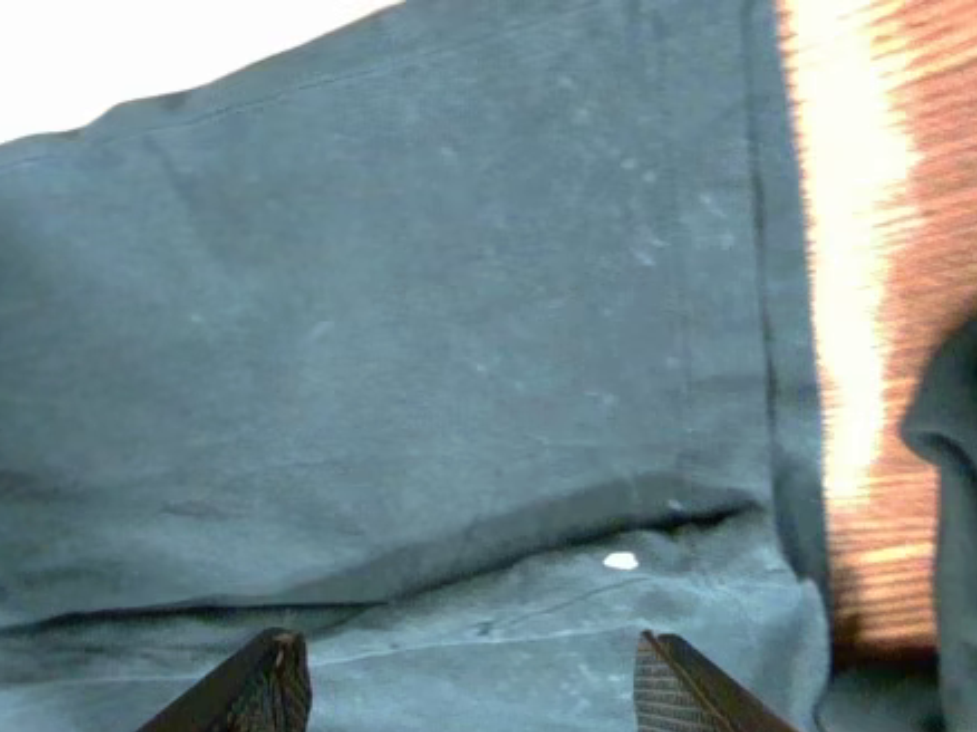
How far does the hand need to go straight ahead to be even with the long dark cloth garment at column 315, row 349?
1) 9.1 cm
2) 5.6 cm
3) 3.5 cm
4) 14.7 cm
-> 4
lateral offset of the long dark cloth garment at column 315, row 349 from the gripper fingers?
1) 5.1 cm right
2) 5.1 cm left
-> 2
